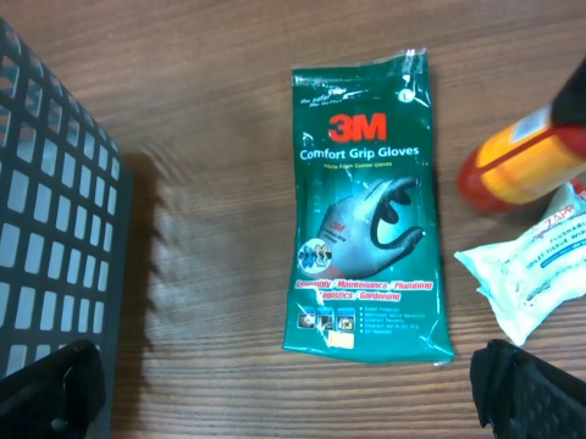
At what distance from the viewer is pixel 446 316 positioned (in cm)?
32.7

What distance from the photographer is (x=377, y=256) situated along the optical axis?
34.7cm

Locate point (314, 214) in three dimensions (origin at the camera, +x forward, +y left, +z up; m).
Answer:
(0.369, -0.020, 0.005)

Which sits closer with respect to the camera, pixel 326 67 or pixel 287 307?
pixel 287 307

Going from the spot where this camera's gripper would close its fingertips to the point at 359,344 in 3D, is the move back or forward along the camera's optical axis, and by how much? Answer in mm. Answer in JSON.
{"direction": "forward", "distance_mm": 232}

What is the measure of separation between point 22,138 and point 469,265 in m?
0.343

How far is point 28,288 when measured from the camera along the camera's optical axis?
0.263 m

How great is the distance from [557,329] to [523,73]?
248 millimetres

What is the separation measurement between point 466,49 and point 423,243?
0.222m

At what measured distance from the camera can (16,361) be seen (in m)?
0.248

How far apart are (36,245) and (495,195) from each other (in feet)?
1.110

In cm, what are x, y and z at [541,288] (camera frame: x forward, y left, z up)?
(30.5, -19.3, -5.4)

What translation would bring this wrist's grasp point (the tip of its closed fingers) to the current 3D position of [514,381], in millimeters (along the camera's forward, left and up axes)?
(-12, -47, 0)

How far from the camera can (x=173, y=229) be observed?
411 millimetres

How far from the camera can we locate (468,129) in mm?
385

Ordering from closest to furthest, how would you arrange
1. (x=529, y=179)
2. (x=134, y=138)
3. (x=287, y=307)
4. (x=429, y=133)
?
(x=529, y=179) < (x=287, y=307) < (x=429, y=133) < (x=134, y=138)

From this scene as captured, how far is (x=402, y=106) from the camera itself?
38.9cm

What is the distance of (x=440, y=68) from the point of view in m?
0.412

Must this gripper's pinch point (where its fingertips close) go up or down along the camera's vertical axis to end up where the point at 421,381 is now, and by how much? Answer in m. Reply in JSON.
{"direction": "down", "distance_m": 0.100}

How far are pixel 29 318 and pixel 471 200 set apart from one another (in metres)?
0.346

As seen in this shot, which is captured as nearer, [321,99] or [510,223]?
[510,223]

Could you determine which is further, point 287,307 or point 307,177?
point 307,177

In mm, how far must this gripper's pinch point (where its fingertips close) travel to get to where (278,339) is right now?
273

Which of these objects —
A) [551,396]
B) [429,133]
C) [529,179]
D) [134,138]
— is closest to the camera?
[551,396]

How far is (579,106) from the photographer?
212 mm

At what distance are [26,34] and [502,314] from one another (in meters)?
0.675

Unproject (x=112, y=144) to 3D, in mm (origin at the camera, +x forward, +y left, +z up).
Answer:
(390, 177, 74)
